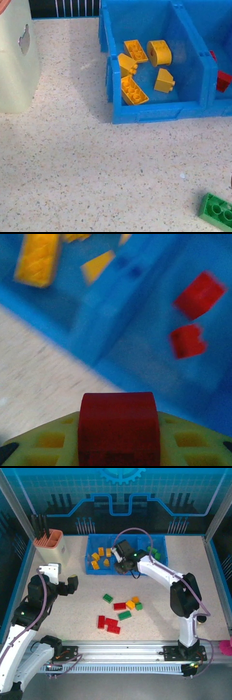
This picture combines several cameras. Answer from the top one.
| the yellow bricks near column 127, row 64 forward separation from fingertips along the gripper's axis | 367 mm |
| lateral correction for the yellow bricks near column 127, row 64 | Right |
